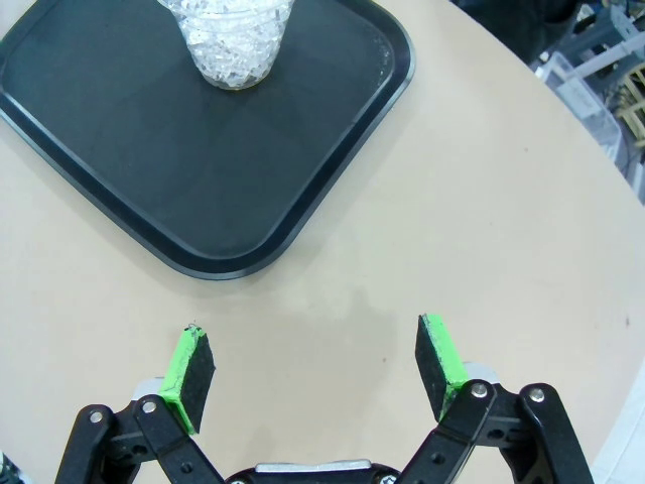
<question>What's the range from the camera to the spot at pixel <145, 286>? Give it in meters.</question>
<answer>0.23</answer>
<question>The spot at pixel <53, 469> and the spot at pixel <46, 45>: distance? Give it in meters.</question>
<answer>0.38</answer>
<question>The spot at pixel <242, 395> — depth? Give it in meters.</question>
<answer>0.23</answer>
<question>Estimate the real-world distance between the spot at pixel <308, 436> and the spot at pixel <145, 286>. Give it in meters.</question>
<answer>0.15</answer>
